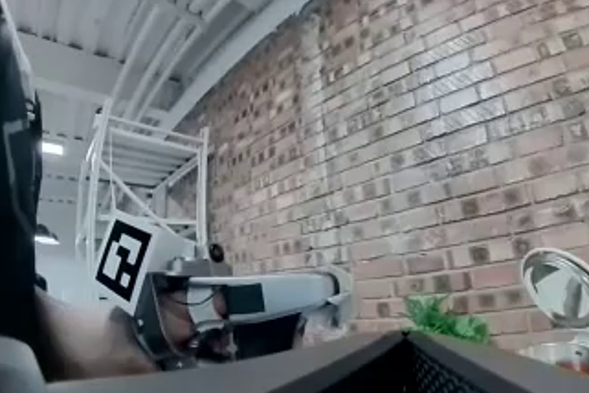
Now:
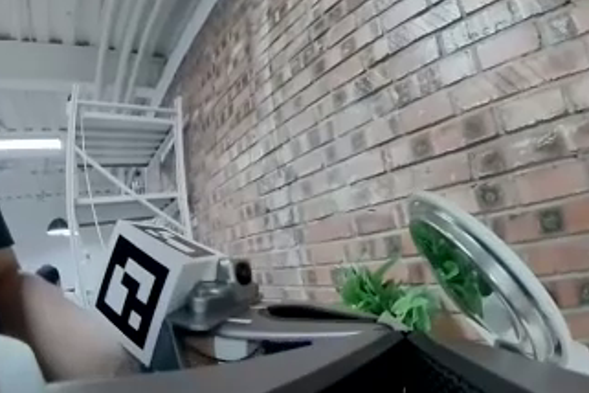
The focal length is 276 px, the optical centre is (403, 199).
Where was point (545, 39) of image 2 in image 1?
[566, 138]
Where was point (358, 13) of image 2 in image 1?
[417, 94]
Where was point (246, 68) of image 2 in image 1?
[294, 117]
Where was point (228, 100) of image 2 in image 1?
[269, 141]
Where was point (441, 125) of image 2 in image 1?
[486, 193]
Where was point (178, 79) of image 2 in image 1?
[202, 109]
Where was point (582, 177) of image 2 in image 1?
[586, 234]
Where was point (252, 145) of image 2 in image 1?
[297, 188]
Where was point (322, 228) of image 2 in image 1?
[371, 267]
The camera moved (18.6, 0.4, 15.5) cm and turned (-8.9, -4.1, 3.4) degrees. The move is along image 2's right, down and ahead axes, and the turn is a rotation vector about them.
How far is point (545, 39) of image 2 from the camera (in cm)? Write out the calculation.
Same point in image 1: (566, 138)
Lens distortion: too large to triangulate
Depth by eye ≈ 38.9 cm
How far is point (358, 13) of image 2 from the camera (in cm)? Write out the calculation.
Same point in image 1: (417, 94)
Lens distortion: too large to triangulate
Depth by eye ≈ 60.0 cm
